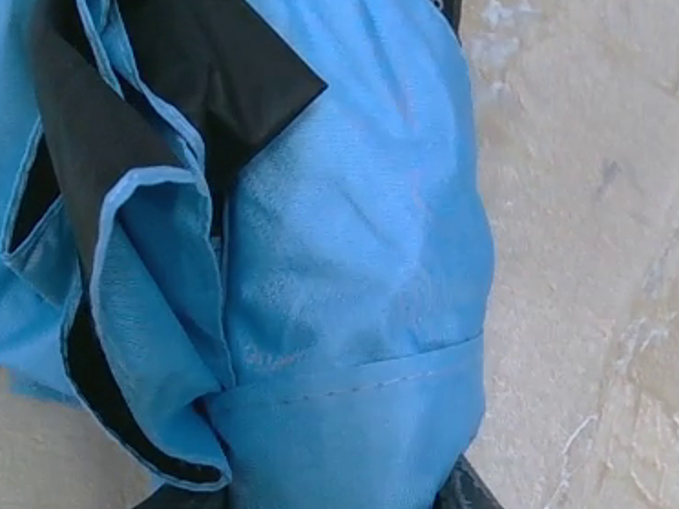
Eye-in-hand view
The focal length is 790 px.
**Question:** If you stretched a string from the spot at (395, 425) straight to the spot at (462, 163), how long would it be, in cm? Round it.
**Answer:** 4

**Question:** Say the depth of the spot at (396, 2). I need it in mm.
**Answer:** 117

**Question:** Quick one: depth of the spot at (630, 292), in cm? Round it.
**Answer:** 18

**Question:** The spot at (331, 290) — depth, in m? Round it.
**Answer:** 0.11

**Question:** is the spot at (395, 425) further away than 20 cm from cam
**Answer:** no

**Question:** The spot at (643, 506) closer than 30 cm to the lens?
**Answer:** yes

